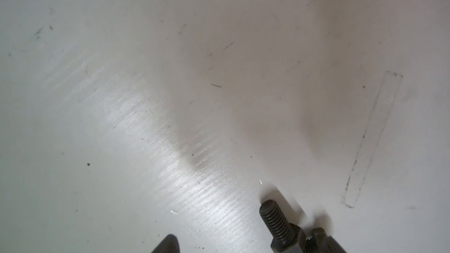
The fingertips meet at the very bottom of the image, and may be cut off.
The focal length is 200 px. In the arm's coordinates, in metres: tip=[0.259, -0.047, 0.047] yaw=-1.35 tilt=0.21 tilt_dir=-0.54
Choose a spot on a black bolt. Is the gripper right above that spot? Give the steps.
Black bolt: at (279, 232)
Where the gripper would land: (239, 196)
Gap right in the image ≈ 0.024 m
Gap up in the image ≈ -0.018 m
Image right, in the arm's axes = (cos(yaw), sin(yaw)) = (cos(-1.35), sin(-1.35)) = (0.219, -0.976)
Image up, in the arm's axes = (-sin(yaw), cos(yaw)) = (0.976, 0.219)
Move = gap right × image right + gap up × image up = 0.024 × (0.219, -0.976) + (-0.018) × (0.976, 0.219) = (-0.012, -0.027) m
Target = tip + move = (0.259, -0.047) + (-0.012, -0.027) = (0.247, -0.074) m
Length of the move = √((-0.012)² + (-0.027)²) = 0.030 m
Lined up (within 0.02 m)? 0.030 ≥ 0.02, so no
